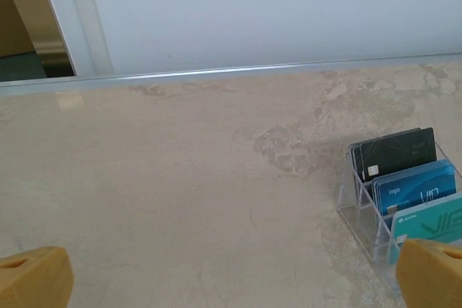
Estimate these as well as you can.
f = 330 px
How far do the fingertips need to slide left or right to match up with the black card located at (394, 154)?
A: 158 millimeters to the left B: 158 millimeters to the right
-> B
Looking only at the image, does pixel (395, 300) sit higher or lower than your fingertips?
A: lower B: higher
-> A
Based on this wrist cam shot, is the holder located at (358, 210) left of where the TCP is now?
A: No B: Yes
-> A
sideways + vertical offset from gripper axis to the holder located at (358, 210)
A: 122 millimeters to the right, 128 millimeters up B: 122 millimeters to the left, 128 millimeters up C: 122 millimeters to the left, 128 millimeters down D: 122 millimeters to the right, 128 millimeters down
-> D
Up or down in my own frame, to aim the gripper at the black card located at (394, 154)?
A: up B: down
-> B
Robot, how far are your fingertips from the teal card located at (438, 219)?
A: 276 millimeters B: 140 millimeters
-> A
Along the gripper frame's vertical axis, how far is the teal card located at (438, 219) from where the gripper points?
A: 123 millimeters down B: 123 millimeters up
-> A
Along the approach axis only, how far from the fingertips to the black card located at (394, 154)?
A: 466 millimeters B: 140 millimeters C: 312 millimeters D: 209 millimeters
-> D
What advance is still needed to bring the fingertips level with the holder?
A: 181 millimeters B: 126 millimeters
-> A
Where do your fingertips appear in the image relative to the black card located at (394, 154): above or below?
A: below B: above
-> A
